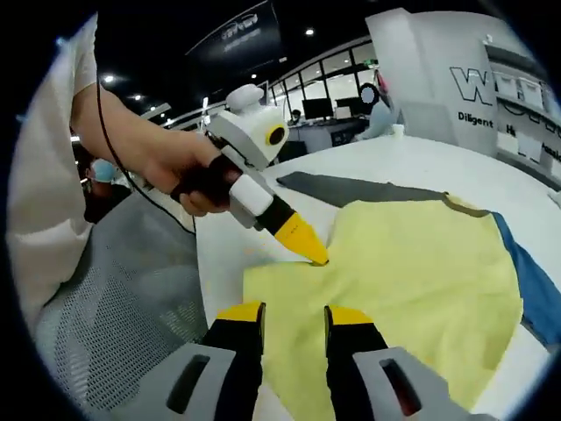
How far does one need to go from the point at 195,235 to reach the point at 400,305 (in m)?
0.402

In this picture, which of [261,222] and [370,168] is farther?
[370,168]

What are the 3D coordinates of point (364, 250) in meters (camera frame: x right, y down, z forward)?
(0.097, 0.040, 0.228)

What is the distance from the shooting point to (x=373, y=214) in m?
0.289

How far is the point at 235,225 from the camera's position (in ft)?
1.206

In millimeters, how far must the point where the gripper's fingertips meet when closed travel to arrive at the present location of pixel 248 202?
85

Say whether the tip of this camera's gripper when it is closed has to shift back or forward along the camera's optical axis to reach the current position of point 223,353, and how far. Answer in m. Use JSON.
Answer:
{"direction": "back", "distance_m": 0.075}

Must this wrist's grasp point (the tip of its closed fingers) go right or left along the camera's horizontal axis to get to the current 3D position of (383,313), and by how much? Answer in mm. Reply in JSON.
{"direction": "right", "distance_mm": 79}

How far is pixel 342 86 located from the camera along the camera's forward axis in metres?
3.259

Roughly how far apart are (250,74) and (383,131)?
4.752m

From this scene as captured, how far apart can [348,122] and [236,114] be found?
2406mm

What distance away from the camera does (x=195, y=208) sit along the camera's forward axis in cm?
19.3

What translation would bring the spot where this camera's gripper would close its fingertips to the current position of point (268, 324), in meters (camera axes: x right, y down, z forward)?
(-0.032, 0.043, 0.027)

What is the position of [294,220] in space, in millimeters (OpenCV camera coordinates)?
(4, 0, 149)

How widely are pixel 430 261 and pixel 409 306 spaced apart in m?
0.073

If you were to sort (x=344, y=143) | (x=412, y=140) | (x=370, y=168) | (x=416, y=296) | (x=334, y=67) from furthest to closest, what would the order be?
(x=334, y=67), (x=344, y=143), (x=412, y=140), (x=370, y=168), (x=416, y=296)

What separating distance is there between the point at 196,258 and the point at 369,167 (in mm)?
498

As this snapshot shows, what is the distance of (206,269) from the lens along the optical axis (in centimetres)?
26.8

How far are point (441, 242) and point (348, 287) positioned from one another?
0.510 feet

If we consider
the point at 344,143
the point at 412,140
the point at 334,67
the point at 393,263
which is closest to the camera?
the point at 393,263

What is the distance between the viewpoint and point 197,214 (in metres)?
0.199

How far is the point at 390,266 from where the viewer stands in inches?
7.66

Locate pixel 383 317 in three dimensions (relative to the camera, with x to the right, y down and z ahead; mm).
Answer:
(90, 93, 145)

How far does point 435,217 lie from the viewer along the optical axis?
0.241 metres

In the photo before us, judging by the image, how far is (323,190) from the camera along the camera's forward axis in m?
0.412

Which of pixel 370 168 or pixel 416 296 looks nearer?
pixel 416 296

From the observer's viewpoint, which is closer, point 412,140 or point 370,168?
point 370,168
